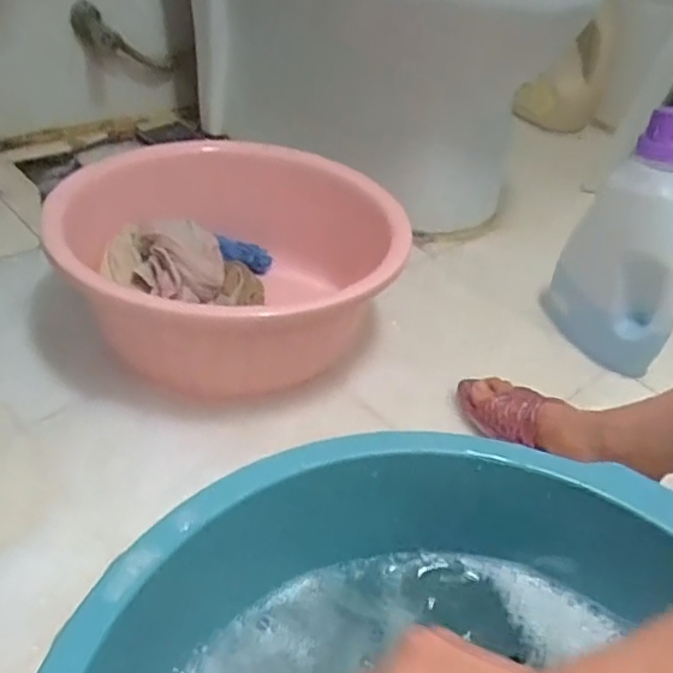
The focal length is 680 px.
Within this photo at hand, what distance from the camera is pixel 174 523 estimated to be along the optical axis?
0.359 meters

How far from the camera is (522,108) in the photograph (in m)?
1.407

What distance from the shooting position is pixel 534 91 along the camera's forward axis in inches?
53.24

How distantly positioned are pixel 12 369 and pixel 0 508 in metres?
0.180

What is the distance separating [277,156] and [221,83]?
410mm

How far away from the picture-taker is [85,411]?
678 mm

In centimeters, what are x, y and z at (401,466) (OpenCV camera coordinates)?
(4.1, 8.1, 42.3)

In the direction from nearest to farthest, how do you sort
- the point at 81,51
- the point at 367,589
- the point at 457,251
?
the point at 367,589 < the point at 457,251 < the point at 81,51

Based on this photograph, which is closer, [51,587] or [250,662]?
[250,662]

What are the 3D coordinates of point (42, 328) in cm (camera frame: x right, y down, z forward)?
(-32.0, -0.9, 74.3)

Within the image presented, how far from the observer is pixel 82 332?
742 mm

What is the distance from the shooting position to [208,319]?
59.8 cm

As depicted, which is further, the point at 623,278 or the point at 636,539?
the point at 623,278

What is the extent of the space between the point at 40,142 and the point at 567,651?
1046 mm

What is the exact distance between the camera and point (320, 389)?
2.356ft

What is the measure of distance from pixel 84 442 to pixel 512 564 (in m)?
0.405

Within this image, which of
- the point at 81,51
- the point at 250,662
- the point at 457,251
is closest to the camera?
the point at 250,662

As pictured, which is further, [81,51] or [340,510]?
[81,51]

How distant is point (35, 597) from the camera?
51.0cm

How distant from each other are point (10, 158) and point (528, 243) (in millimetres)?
820

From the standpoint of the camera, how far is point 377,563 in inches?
17.98

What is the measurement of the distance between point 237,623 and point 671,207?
57.0 cm

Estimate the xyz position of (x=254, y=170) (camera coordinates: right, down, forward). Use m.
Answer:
(-0.102, -0.206, 0.845)
